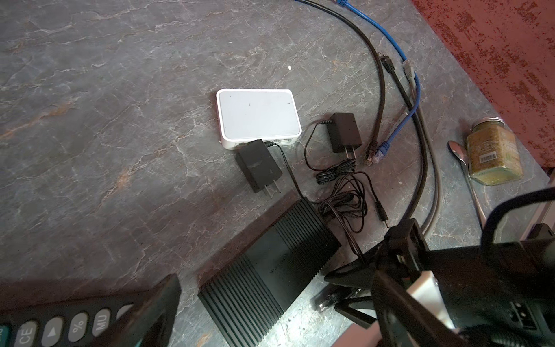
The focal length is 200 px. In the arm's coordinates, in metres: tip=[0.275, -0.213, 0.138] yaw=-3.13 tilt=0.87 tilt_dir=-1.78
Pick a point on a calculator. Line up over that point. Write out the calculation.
Calculator: pixel (60, 327)
Spot straight below the gripper: (245, 270)
Error right in the picture ≈ -0.135 m
Error up in the picture ≈ -0.033 m
Picture right, in the arm's axes = (cos(yaw), sin(yaw)) = (cos(-3.13), sin(-3.13)) = (-1.000, -0.012)
Picture up, in the arm's axes = (-sin(yaw), cos(yaw)) = (0.012, -1.000)
Move = error right * picture right + error up * picture up = -0.135 * (-1.000, -0.012) + (-0.033) * (0.012, -1.000) = (0.135, 0.035) m
Goal = tip + move = (0.275, -0.213) + (0.135, 0.035) = (0.410, -0.178) m
Distance to move = sqrt(0.135^2 + 0.035^2) = 0.139 m
Already lined up (within 0.02 m)? 0.139 >= 0.02, so no
